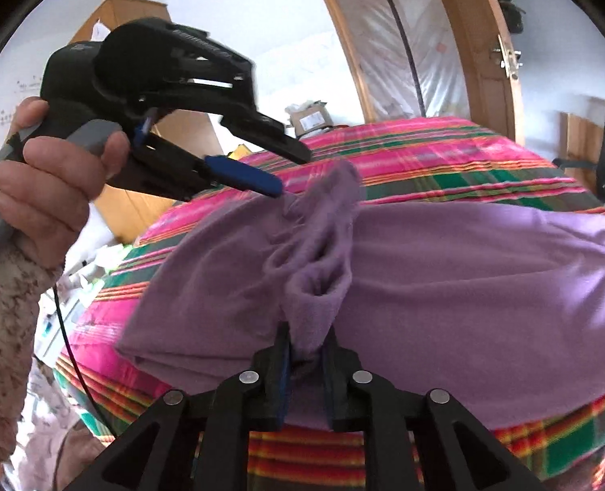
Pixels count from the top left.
Determine whether the spot at pixel x=437, y=96 is located at a distance greater than 230 cm from the camera. Format: JSON
Answer: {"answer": false}
Can you tell how far the spot at pixel x=498, y=159 is from the camera? [cm] Format: JSON
Answer: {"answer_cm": 26.0}
Report the depth value at the spot at pixel x=269, y=417. [cm] Format: JSON
Answer: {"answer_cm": 6.0}
I want to know how far the spot at pixel x=487, y=253 is from the camera. [cm] Format: JSON
Answer: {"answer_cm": 13.3}
Which is the closer of the two, the spot at pixel x=128, y=183 or the spot at pixel x=494, y=324? Format: JSON
Answer: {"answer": "spot at pixel x=494, y=324"}
Give me the range from the camera to the spot at pixel x=388, y=177. [cm] Format: JSON
Answer: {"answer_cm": 29.8}
